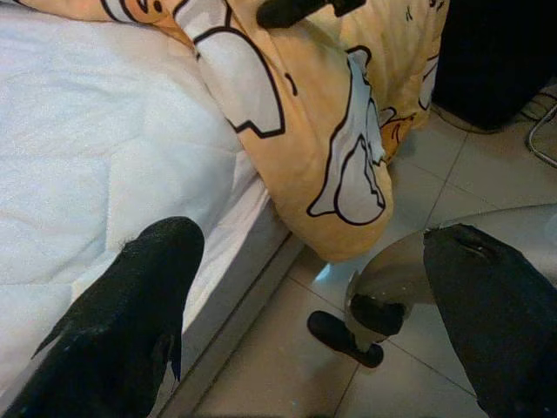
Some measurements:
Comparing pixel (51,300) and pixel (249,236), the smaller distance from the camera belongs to pixel (51,300).
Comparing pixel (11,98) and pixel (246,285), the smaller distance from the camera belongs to pixel (11,98).
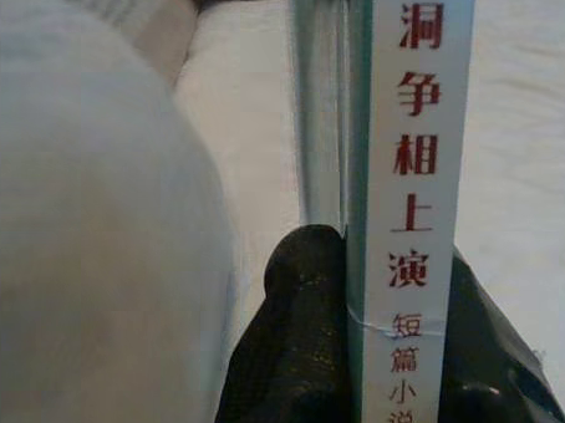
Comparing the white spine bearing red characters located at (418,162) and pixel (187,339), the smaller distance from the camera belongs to the white spine bearing red characters located at (418,162).
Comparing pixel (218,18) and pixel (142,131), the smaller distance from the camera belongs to pixel (142,131).
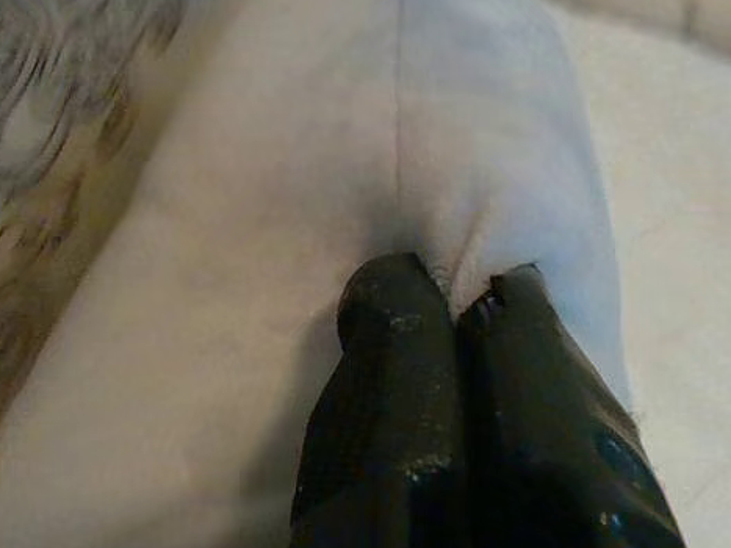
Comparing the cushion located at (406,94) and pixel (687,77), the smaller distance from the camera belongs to the cushion located at (406,94).
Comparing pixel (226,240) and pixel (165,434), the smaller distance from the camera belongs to pixel (165,434).
